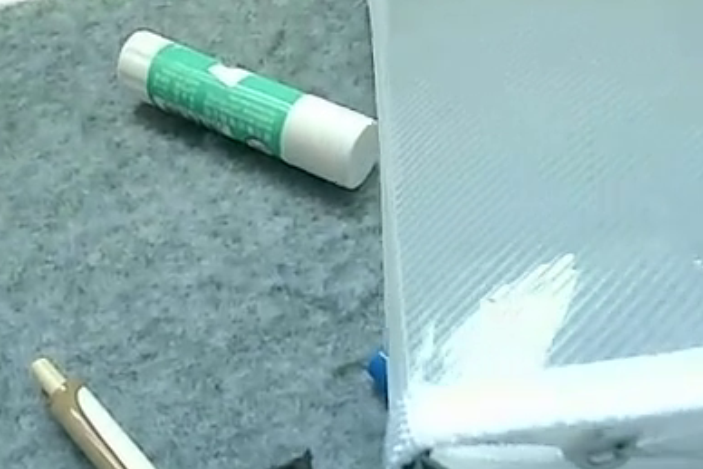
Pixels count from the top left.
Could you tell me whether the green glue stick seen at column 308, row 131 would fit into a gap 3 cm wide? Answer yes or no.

Yes

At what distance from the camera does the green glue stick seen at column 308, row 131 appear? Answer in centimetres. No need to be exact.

22

